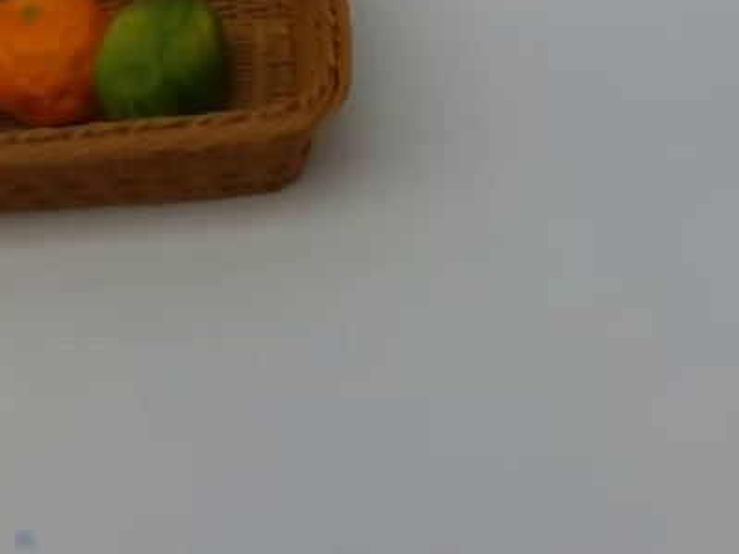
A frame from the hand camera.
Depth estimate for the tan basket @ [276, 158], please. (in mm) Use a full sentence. In this image, the depth of the tan basket @ [276, 158] is roughly 512 mm.
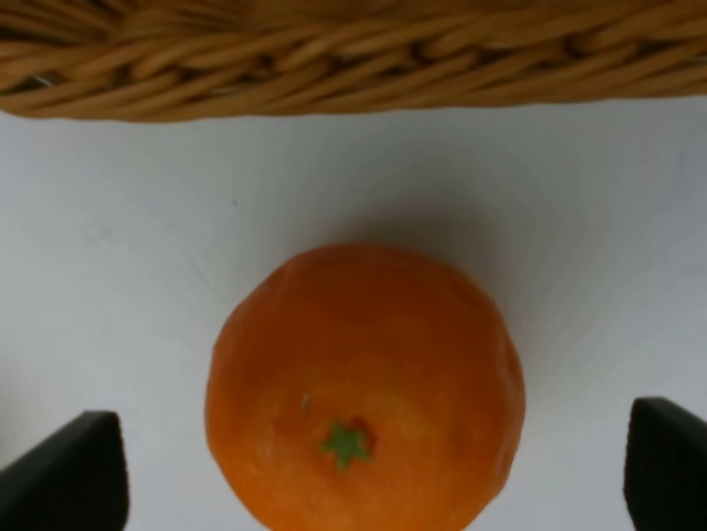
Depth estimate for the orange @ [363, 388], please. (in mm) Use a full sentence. In this image, the depth of the orange @ [363, 388] is roughly 136 mm.
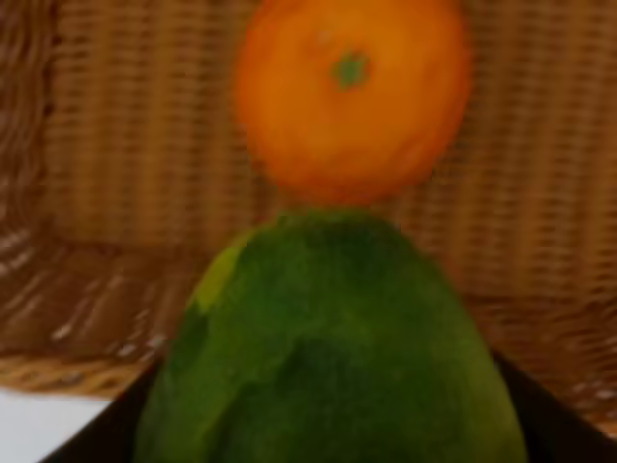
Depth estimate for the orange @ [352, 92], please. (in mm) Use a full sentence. In this image, the depth of the orange @ [352, 92] is roughly 170 mm.
